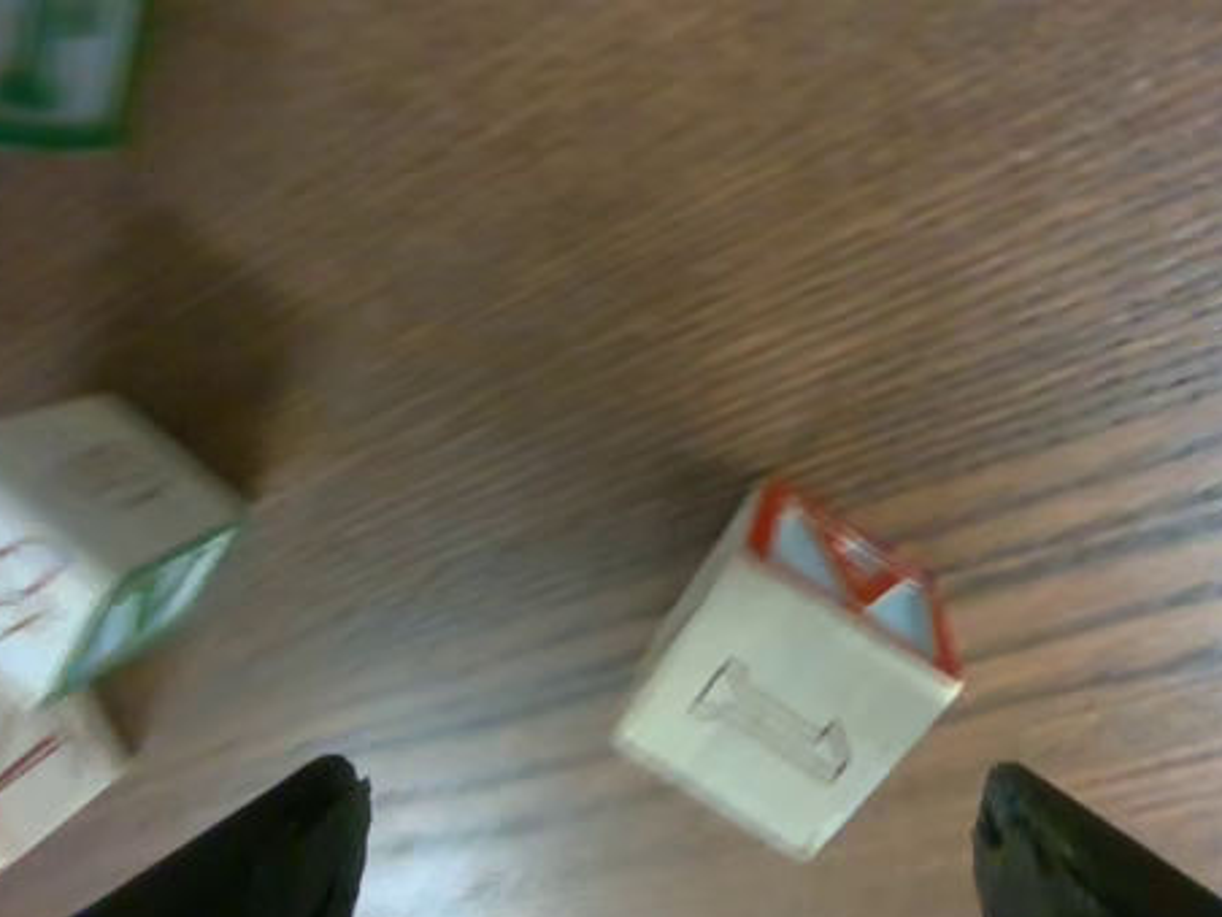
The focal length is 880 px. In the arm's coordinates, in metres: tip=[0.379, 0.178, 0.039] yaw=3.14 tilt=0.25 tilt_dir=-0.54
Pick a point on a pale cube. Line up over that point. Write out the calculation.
Pale cube: at (63, 526)
Spot straight below the gripper: (698, 709)
Offset right in the picture ≈ -0.099 m
Offset up in the picture ≈ 0.016 m
Picture right, in the arm's axes = (cos(yaw), sin(yaw)) = (cos(3.14), sin(3.14)) = (-1.000, 0.002)
Picture up, in the arm's axes = (-sin(yaw), cos(yaw)) = (-0.002, -1.000)
Move = offset right · picture right + offset up · picture up = -0.099 · (-1.000, 0.002) + 0.016 · (-0.002, -1.000) = (0.099, -0.016) m
New position = tip + move = (0.379, 0.178) + (0.099, -0.016) = (0.478, 0.162) m
Length of the move = √(0.099² + (-0.016)²) = 0.100 m
Lined up already (within 0.02 m)? 0.100 ≥ 0.02, so no
